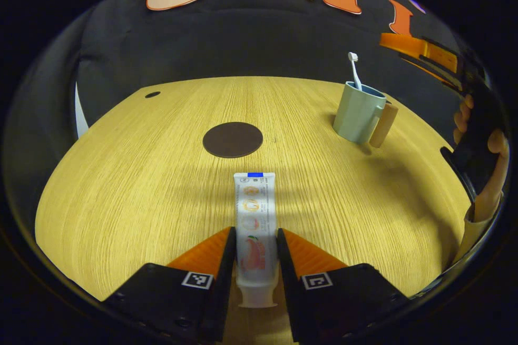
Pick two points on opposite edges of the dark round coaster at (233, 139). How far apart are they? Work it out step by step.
Physical size ≈ 9.8 cm
Opposite edges: (203, 140), (263, 140)
Apparent size = 263 - 203 = 60 px
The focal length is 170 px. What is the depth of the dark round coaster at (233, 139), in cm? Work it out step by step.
Depth = focal length * physical size / apparent size = 170 * 9.8 / 60 = 27.8 cm
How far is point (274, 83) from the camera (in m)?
0.490
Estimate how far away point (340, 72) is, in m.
0.506
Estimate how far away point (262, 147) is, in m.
0.257
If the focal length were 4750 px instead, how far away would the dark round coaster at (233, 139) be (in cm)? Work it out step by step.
Depth = focal length * physical size / apparent size = 4750 * 9.8 / 60 = 775.8 cm
